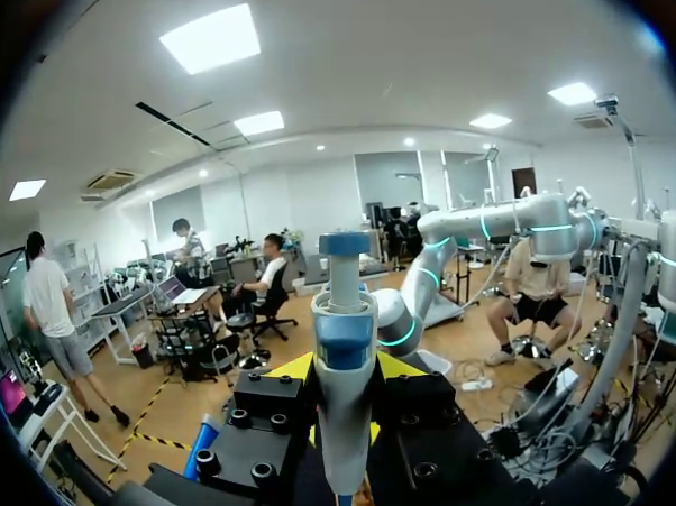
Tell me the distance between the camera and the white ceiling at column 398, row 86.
2.17m
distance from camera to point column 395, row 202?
5.63m
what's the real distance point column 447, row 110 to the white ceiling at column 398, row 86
1.19m
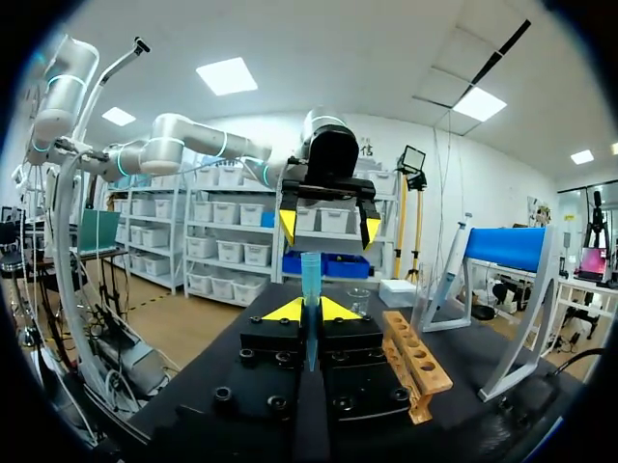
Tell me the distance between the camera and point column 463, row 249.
0.36m
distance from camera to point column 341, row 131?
0.25m
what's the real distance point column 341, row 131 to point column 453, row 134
3.33m
